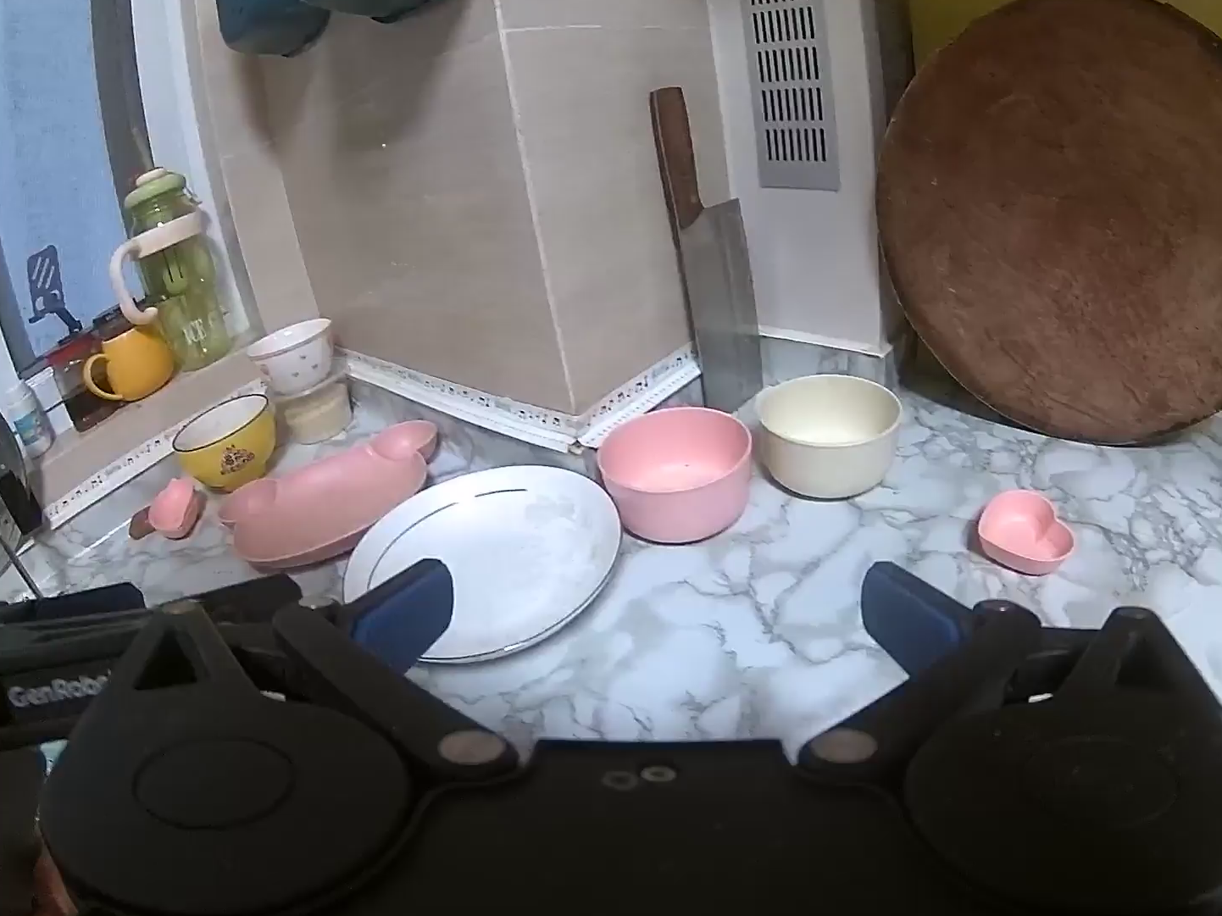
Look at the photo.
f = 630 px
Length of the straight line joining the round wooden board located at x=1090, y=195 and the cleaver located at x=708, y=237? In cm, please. 32.2
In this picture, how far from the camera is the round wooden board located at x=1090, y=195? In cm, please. 37.0
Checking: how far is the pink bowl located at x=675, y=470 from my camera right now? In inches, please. 20.0
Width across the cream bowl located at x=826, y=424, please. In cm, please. 9.9
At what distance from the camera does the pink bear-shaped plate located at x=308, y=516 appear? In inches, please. 20.5
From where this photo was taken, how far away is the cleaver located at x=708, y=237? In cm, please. 53.0
